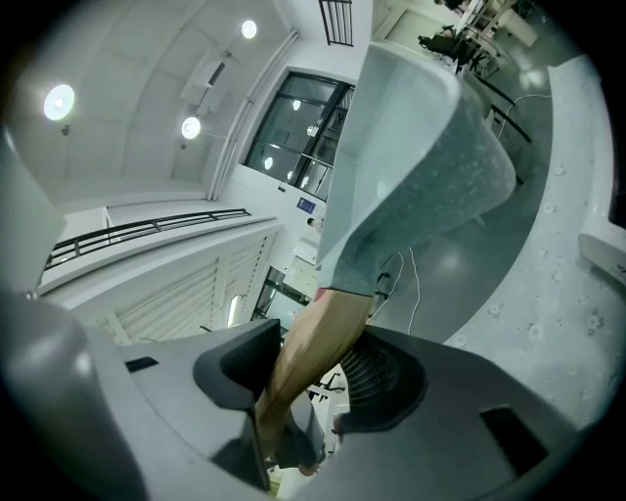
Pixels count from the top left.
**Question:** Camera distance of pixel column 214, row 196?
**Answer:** Approx. 13.7ft

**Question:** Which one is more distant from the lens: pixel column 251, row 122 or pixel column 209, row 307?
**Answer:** Pixel column 251, row 122

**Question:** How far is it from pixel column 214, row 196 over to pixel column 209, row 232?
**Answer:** Approx. 9.7ft

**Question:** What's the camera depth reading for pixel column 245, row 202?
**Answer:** Approx. 14.2ft

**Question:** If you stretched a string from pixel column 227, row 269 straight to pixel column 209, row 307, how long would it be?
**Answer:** Approx. 4.0ft

